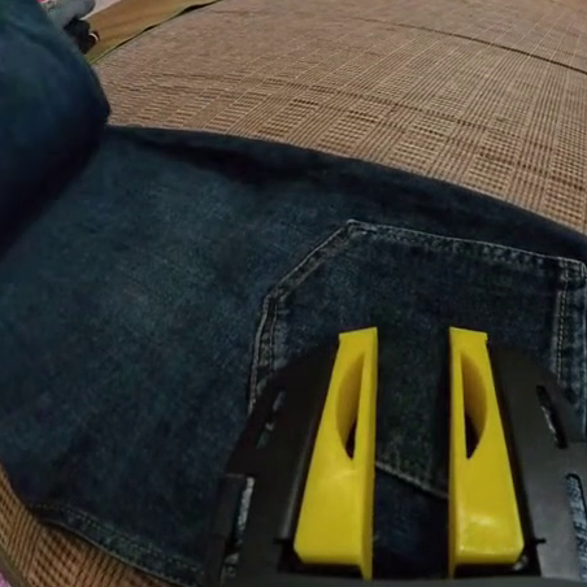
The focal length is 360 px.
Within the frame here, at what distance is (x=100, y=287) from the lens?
10.06 inches

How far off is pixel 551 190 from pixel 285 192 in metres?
0.208

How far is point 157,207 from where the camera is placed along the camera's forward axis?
0.958 feet

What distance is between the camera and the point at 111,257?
0.890 ft

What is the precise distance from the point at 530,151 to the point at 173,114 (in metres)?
0.376

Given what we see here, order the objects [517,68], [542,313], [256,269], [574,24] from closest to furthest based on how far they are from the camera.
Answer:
1. [542,313]
2. [256,269]
3. [517,68]
4. [574,24]

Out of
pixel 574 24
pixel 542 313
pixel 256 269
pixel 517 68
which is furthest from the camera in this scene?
pixel 574 24

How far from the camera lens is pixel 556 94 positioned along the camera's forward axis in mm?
334

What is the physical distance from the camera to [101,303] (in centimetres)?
24.5

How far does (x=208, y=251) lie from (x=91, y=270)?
0.101 meters

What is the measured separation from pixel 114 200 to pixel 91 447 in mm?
210

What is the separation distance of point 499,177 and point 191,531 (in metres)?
0.311

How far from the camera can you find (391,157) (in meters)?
0.286

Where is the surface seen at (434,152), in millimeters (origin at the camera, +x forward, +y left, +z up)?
(283, -111, 122)

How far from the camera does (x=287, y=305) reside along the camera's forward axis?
201mm

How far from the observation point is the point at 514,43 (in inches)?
17.75

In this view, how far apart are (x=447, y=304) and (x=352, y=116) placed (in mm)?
237

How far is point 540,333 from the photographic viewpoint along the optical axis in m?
0.150

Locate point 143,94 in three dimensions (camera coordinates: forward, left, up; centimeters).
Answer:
(46.2, 21.9, 26.6)

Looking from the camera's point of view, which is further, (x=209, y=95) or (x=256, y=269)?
(x=209, y=95)

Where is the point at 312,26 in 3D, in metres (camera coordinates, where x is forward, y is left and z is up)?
(0.533, 0.001, 0.439)

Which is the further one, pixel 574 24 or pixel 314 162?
pixel 574 24

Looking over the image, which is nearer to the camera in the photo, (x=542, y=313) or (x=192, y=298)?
(x=542, y=313)
